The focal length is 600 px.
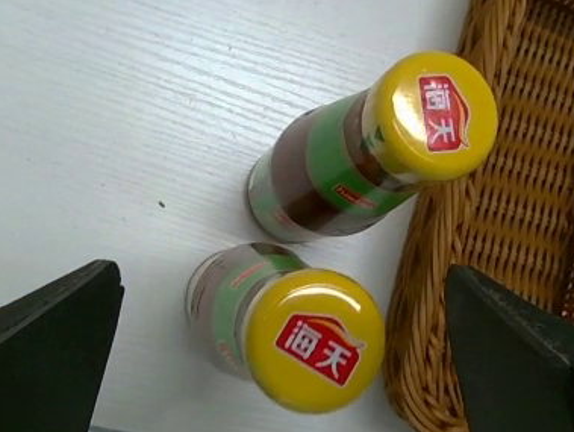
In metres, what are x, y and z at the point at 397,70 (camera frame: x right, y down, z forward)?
(0.027, -0.036, 0.145)

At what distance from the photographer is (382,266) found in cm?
33.6

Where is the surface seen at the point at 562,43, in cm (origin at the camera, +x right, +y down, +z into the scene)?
(17.3, -10.8, 36.5)

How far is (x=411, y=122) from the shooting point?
0.466ft

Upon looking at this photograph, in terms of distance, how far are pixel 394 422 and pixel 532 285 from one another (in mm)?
114

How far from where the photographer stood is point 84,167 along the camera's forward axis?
31.0 centimetres

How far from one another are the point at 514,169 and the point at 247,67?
16.8 cm

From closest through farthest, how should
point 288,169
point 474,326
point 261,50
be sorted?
point 474,326
point 288,169
point 261,50

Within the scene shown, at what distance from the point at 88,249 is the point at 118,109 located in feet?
0.24

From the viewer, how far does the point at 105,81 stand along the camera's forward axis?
0.32 meters

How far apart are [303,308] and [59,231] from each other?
0.21 metres

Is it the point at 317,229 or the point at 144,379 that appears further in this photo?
the point at 144,379

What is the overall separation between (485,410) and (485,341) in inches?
0.53

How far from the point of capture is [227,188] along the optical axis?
12.73 inches

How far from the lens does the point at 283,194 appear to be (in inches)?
9.00

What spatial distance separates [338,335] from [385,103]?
0.06 meters

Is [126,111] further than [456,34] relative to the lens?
No

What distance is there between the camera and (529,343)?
3.60 inches

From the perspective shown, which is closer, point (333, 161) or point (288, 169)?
point (333, 161)

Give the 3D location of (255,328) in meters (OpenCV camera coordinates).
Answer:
(-0.007, 0.025, 0.135)

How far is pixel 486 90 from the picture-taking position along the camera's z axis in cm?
14.8

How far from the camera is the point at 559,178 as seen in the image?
35.6cm

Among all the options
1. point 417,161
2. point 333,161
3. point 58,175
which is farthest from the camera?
point 58,175
